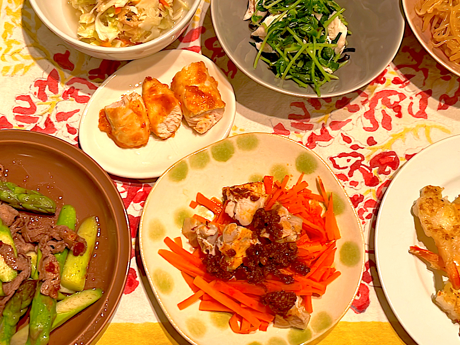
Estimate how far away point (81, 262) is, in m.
0.372
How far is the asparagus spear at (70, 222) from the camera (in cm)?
38.0
